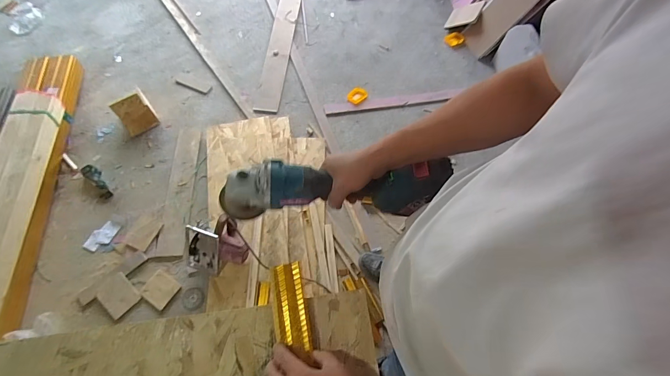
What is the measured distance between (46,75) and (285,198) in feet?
6.12

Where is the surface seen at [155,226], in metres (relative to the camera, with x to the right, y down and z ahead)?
(-0.775, 0.168, 1.417)

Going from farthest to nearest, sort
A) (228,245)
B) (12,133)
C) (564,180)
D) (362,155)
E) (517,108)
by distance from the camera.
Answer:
(12,133)
(228,245)
(362,155)
(517,108)
(564,180)

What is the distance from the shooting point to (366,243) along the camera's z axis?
4.623 ft

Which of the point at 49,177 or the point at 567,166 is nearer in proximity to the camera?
the point at 567,166

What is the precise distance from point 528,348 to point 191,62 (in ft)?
6.75

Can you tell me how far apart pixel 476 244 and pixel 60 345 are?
0.61 meters

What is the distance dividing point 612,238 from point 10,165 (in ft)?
6.21

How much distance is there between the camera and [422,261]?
12.12 inches

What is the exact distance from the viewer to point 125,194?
149.2cm

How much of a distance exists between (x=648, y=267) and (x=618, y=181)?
0.143 ft

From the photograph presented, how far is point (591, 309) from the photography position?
0.567 ft

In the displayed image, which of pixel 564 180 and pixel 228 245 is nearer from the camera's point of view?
pixel 564 180

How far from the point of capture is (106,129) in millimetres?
1649

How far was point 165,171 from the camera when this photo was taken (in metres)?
1.54

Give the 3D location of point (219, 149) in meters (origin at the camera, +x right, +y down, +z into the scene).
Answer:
(-0.551, -0.185, 1.561)

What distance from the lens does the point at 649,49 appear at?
18.9 cm

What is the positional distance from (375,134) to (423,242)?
1.39 m

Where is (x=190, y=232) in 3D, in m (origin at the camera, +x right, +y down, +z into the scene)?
(-0.545, 0.168, 1.236)

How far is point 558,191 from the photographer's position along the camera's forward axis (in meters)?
0.20

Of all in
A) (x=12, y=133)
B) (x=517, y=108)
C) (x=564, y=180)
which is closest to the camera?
(x=564, y=180)

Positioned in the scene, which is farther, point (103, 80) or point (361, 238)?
point (103, 80)

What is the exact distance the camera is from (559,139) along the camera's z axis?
21.5cm
